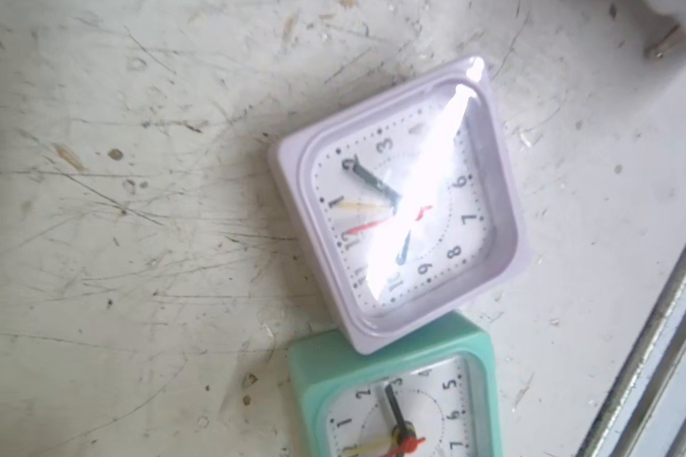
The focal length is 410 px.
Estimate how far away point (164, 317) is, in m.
0.129
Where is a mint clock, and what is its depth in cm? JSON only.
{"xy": [398, 412], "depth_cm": 13.0}
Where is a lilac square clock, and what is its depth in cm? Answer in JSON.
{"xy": [394, 179], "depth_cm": 11.6}
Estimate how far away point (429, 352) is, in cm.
12.2
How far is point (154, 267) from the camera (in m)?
0.125
